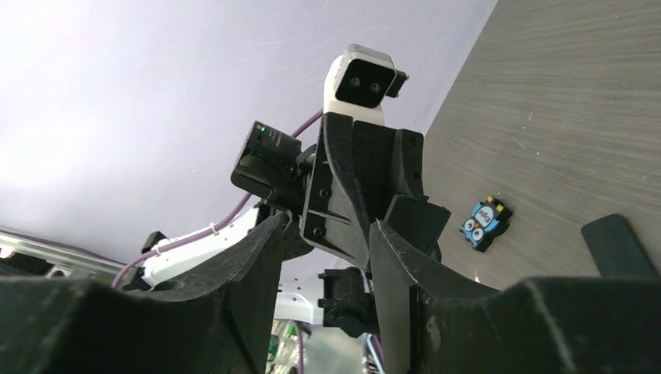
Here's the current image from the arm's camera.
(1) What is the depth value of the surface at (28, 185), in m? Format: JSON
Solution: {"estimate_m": 0.676}
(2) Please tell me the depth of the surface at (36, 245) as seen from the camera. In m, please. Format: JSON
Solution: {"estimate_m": 0.697}
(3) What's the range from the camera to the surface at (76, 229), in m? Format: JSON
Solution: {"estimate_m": 0.719}
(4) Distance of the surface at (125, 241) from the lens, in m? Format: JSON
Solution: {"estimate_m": 0.747}
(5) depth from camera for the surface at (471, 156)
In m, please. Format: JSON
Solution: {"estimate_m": 0.562}
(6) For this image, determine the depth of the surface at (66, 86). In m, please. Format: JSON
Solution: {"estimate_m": 0.632}
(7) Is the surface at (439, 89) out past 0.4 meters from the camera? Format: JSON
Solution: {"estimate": true}
